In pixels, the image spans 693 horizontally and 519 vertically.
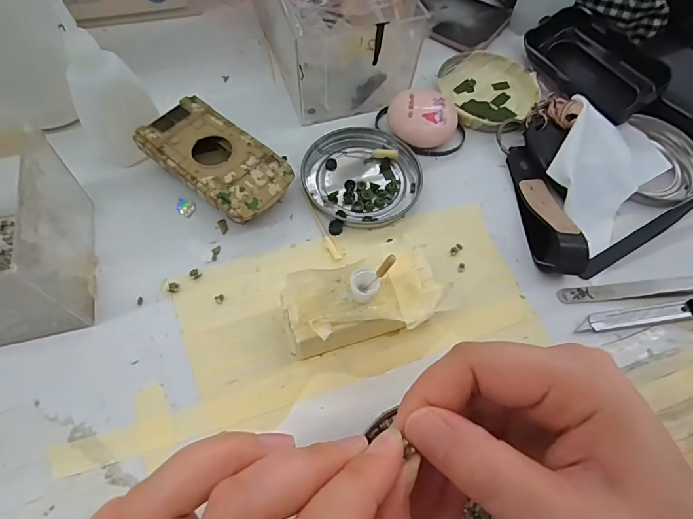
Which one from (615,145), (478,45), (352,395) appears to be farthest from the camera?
(478,45)

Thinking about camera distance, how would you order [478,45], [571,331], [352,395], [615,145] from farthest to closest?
[478,45]
[615,145]
[571,331]
[352,395]

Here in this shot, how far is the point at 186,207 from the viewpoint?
276 millimetres

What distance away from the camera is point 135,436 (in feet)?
0.703

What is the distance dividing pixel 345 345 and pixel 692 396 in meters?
0.193

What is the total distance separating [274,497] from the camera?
0.390 feet

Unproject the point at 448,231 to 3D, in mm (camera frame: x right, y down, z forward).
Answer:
(66, -19, 276)

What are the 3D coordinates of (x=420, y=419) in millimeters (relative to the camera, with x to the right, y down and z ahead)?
(24, 53, 140)

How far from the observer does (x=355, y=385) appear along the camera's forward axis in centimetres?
22.7

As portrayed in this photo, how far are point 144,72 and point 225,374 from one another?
0.238 m

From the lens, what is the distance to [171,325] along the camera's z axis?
0.789 ft

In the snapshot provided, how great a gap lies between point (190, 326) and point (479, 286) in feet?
0.561

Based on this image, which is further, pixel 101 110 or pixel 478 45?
pixel 478 45

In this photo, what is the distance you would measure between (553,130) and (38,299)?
1.100 ft

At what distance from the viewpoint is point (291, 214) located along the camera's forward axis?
0.909ft

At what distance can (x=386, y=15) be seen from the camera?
0.981 feet

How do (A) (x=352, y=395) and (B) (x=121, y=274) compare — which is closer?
(A) (x=352, y=395)

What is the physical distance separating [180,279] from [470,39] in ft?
0.989

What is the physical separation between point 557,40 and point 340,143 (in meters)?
0.212

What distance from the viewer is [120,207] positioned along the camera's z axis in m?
0.277

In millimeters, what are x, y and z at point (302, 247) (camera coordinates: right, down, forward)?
(-28, -8, 266)

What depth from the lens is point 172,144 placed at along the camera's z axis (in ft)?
0.881

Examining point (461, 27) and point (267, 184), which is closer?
point (267, 184)
